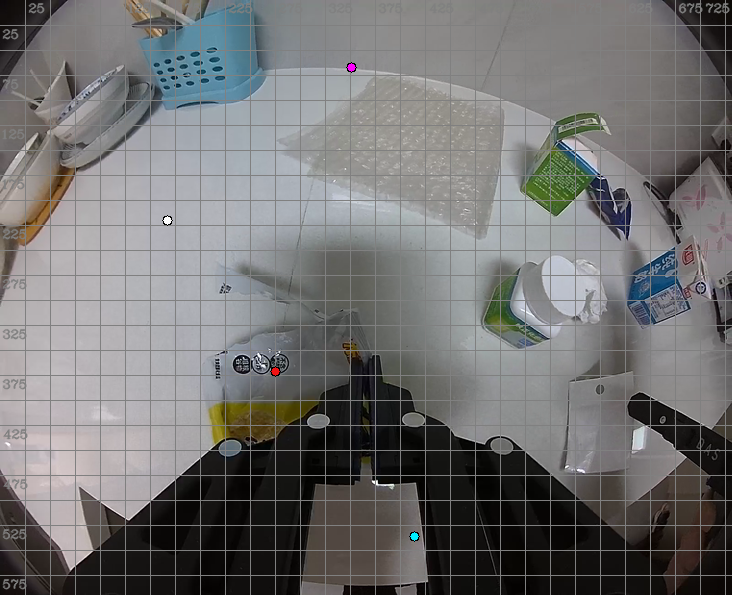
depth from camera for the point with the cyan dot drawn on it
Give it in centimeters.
It's 13.6 cm away.
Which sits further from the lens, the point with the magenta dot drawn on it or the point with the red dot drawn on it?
The point with the magenta dot drawn on it is further away.
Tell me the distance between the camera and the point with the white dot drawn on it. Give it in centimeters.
Maybe 19.9 cm.
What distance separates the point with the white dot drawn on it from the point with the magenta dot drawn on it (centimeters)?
About 31.6 cm apart.
